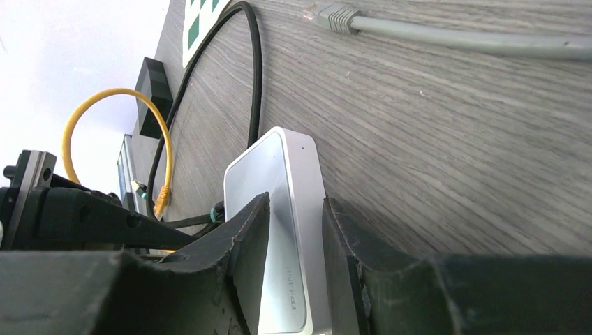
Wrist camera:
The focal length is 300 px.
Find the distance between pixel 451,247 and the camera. Measured from the camera, pixel 451,247 is 4.2 inches away.
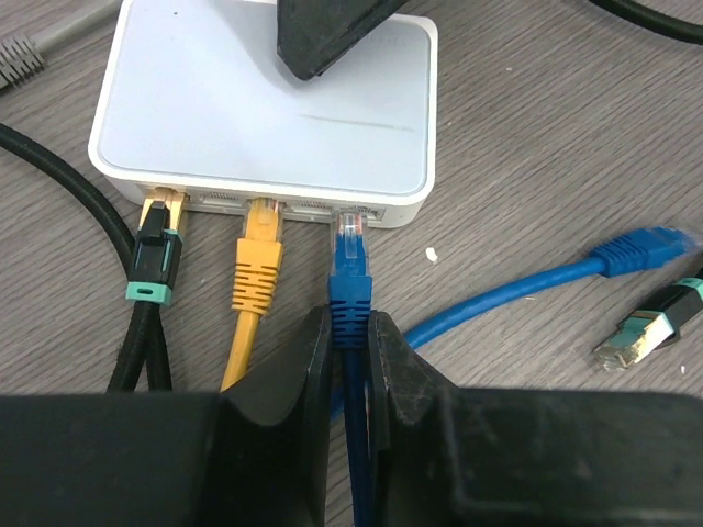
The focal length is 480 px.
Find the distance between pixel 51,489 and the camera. Measured from the camera, pixel 51,489 is 1.2 inches away.
